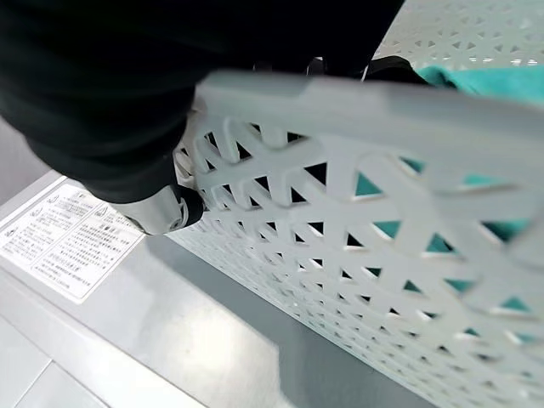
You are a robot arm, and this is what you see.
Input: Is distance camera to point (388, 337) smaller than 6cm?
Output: no
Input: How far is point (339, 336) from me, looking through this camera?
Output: 13.5cm
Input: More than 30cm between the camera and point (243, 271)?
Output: no
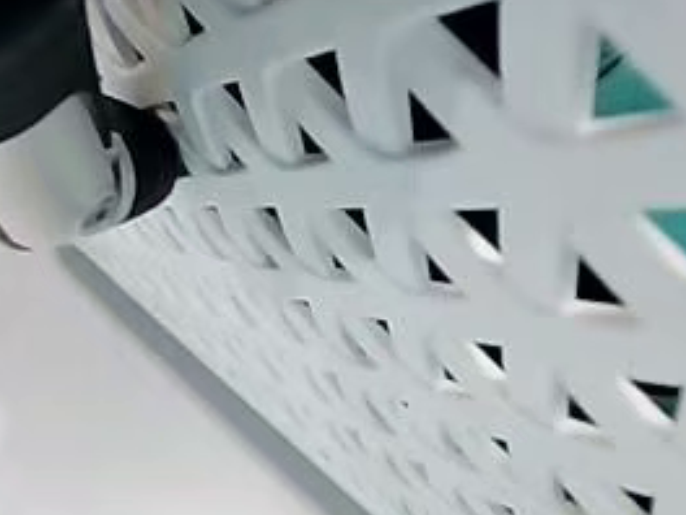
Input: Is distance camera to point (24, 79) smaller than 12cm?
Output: yes
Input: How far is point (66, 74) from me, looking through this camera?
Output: 8.3cm
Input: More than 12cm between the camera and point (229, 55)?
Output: no
